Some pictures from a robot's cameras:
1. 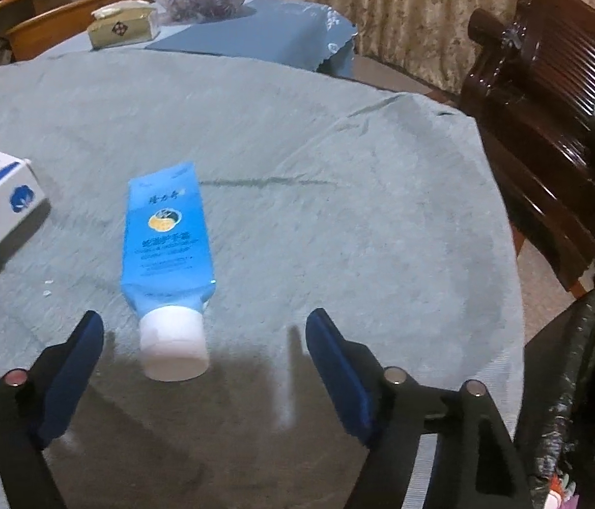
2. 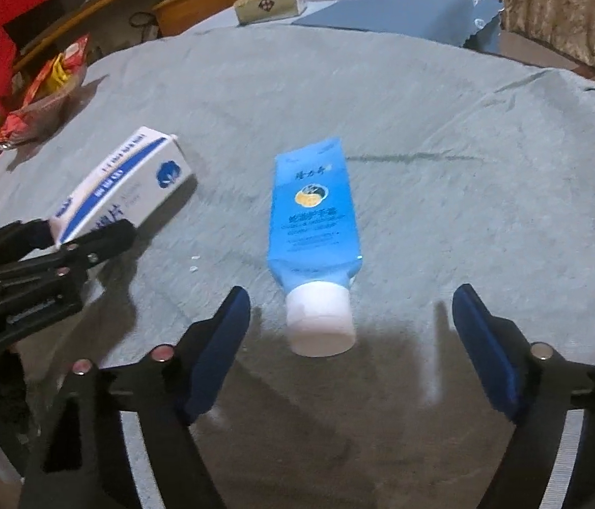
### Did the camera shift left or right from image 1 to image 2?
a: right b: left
b

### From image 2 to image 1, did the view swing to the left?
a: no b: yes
a

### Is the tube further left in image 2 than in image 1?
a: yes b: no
b

